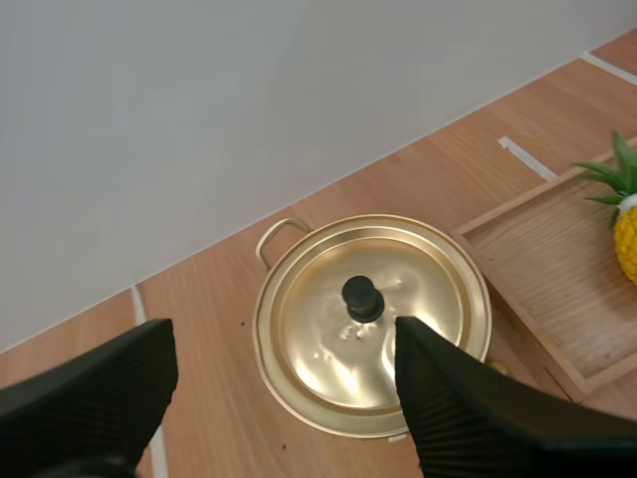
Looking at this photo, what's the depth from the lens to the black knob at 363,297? Around 10.0 inches.
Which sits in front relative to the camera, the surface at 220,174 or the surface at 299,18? The surface at 299,18.
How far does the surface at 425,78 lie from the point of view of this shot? It's roughly 16.1 inches from the lens.
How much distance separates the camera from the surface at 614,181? Roughly 12.6 inches from the viewpoint.
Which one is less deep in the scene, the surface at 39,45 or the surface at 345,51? the surface at 39,45
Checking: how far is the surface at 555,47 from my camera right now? It's roughly 17.8 inches from the lens.
